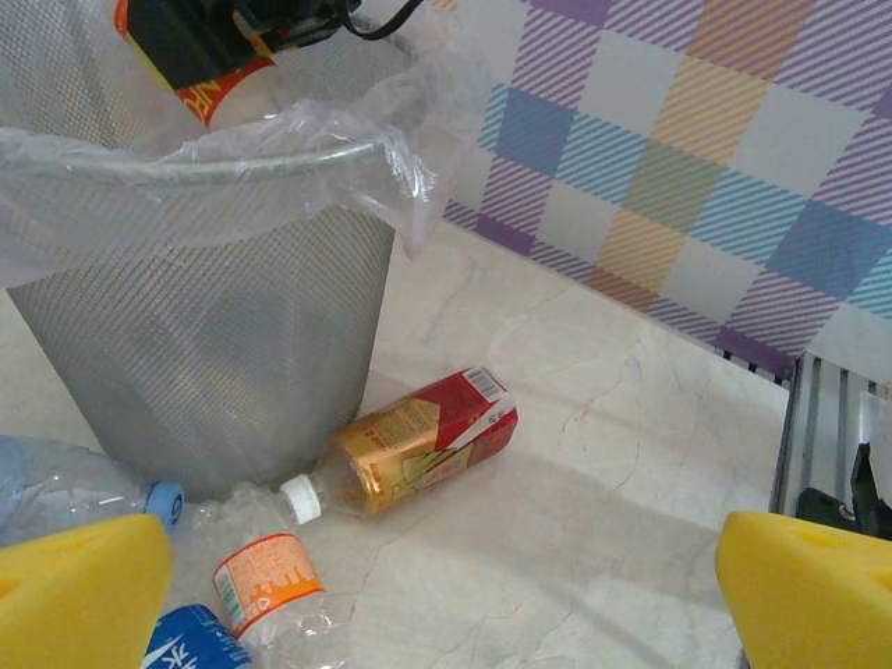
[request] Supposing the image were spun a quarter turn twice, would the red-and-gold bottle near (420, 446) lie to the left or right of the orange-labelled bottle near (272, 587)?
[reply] left
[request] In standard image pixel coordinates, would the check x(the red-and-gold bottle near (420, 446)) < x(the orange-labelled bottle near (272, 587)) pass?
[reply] no
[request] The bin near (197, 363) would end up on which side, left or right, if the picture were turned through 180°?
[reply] right
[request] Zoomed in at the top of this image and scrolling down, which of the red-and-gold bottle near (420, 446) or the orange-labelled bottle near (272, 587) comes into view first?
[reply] the red-and-gold bottle
